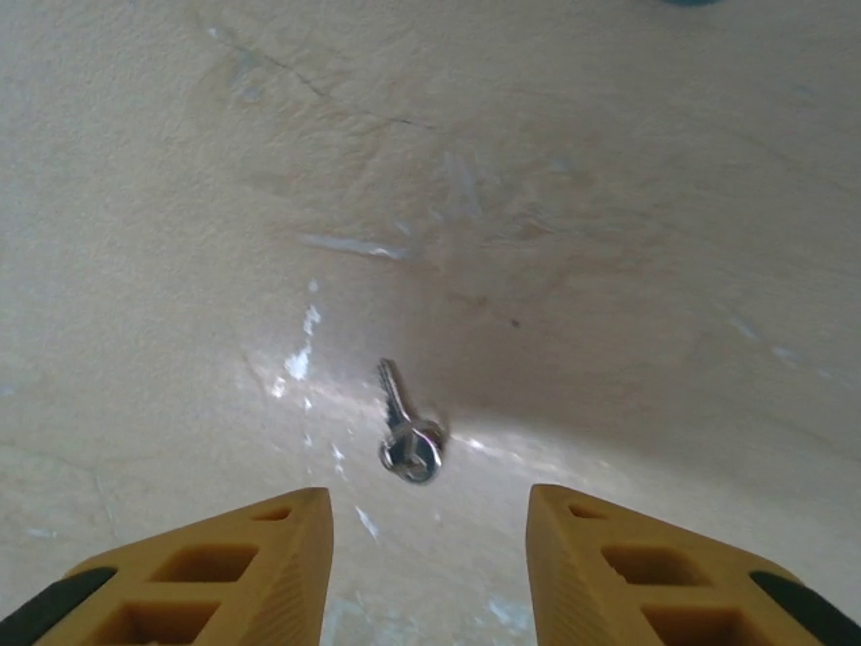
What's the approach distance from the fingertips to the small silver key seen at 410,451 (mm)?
Around 31 millimeters to go.
